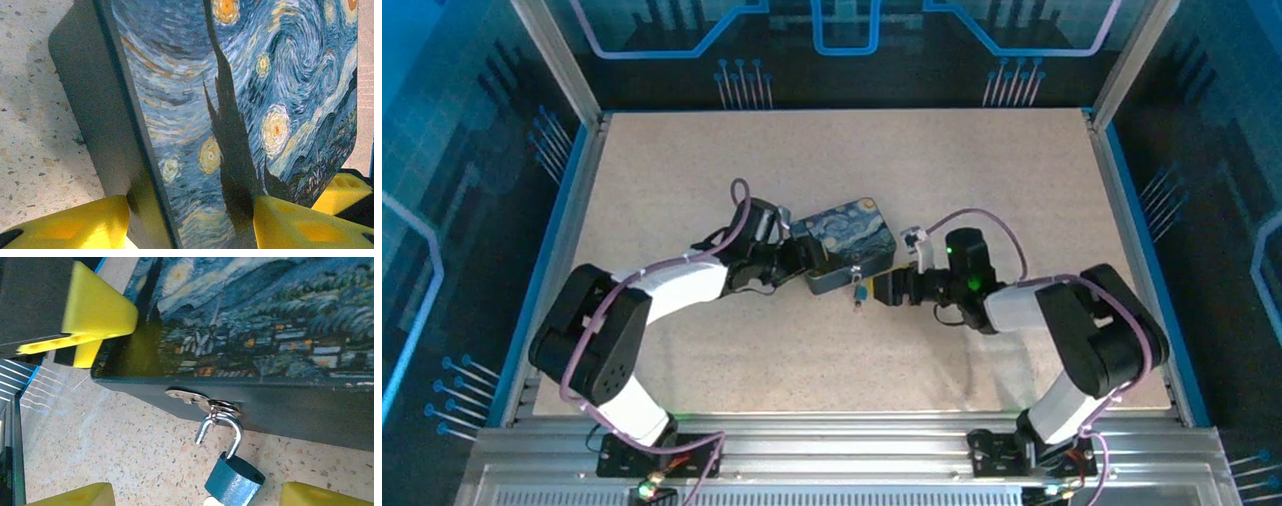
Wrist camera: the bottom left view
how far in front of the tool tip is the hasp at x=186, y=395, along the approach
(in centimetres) About 3.2 cm.
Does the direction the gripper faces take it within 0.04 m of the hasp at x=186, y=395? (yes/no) Yes.
